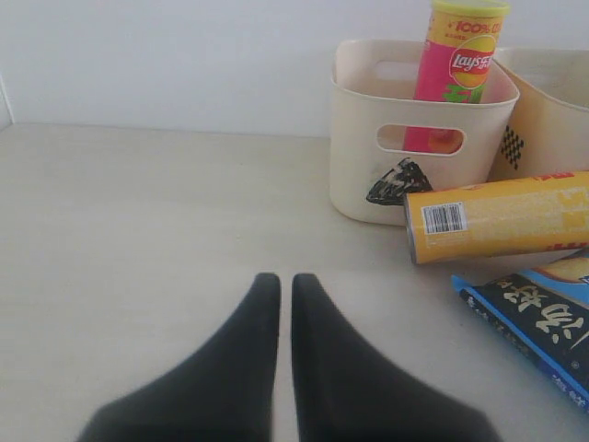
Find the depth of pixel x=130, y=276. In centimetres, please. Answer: 40.9 cm
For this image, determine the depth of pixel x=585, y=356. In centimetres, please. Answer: 26.5 cm
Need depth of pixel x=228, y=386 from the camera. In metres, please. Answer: 0.064 m
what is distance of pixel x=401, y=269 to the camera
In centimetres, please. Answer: 42.2 cm
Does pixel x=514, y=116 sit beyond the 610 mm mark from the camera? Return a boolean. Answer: False
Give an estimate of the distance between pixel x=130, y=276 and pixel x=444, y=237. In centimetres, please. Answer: 27.4 cm
